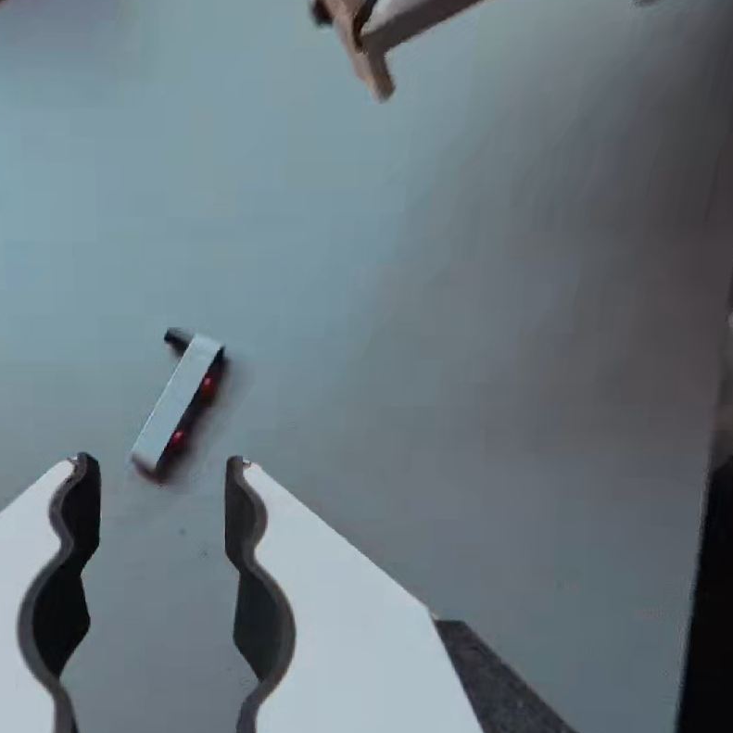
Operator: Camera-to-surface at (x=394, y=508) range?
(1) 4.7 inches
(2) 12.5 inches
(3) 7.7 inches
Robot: (3)
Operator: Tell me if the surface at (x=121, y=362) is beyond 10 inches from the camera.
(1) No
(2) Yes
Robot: (1)
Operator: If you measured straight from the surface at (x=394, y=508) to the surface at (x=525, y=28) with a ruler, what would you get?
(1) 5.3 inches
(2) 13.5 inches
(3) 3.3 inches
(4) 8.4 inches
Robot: (1)
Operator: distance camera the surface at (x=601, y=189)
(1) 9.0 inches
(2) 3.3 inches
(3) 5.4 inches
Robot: (1)
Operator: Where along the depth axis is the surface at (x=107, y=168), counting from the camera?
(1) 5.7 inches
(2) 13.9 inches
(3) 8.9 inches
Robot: (3)
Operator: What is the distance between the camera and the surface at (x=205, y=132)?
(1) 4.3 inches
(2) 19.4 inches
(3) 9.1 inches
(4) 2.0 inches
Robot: (3)
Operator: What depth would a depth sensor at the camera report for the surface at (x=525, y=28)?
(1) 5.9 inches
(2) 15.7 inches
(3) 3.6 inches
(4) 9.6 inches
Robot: (4)
